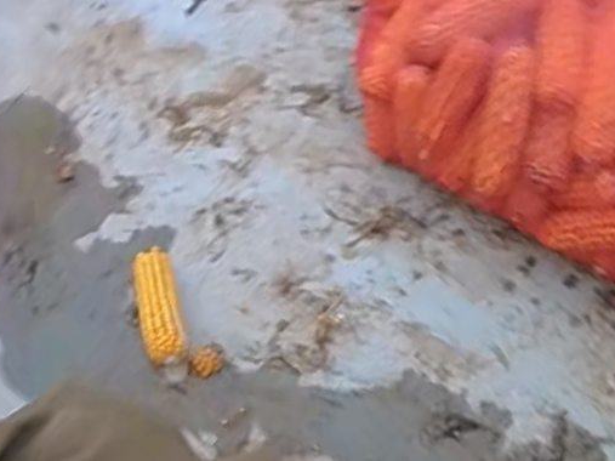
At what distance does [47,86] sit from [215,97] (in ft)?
0.819

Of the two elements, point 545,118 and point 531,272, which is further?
point 531,272

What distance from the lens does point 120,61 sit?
1215 mm

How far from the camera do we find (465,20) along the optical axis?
0.930m

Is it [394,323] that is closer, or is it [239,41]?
[394,323]

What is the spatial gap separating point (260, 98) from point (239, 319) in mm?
358

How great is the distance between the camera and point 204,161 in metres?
1.111

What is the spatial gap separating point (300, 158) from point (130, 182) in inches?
9.24

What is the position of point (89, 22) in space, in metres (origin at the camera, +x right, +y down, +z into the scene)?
(-0.344, -0.328, 1.264)

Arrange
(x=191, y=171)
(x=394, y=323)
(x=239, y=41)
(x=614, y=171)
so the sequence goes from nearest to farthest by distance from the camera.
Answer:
1. (x=614, y=171)
2. (x=394, y=323)
3. (x=191, y=171)
4. (x=239, y=41)

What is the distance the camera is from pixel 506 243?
1.039 m

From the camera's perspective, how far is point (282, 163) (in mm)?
1111

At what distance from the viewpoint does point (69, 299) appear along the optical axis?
1.009 m

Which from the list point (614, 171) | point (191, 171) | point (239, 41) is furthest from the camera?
point (239, 41)

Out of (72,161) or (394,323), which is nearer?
(394,323)

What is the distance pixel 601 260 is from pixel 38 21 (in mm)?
906

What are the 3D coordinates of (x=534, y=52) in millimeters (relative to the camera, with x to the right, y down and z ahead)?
(245, -192, 884)

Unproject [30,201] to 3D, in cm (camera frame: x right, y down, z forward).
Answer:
(-37.2, -3.8, 107.8)

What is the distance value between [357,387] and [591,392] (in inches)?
10.43

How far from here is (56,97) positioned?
3.842ft

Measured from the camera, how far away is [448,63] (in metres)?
0.934

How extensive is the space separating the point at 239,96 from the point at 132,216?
0.813ft

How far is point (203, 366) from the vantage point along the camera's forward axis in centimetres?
93.1
